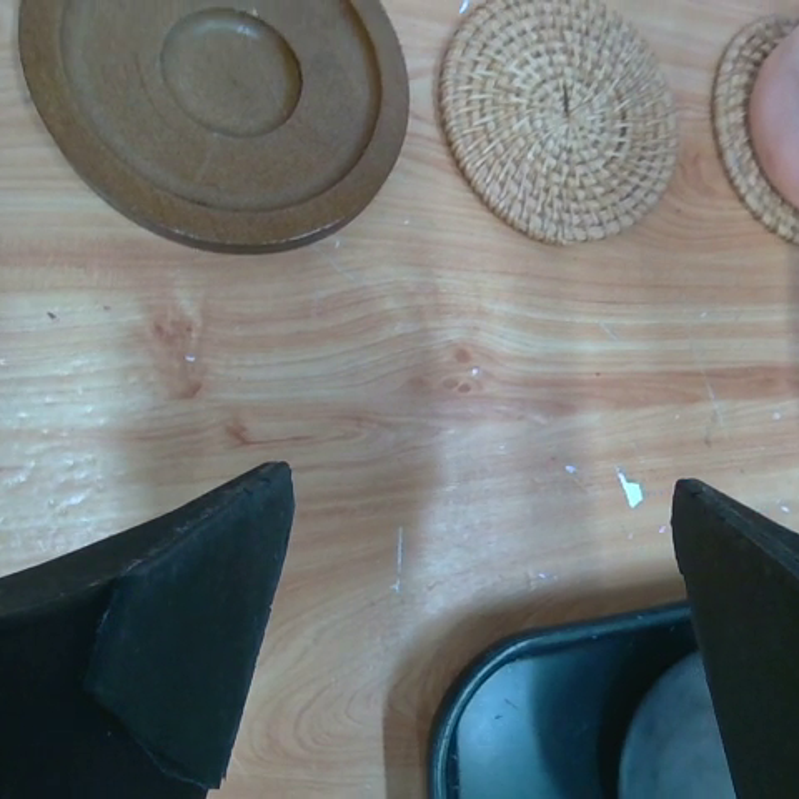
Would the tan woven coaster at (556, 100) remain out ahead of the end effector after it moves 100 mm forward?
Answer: Yes
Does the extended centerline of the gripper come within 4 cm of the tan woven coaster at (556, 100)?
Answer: Yes
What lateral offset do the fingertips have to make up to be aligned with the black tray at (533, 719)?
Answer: 1.9 cm right.
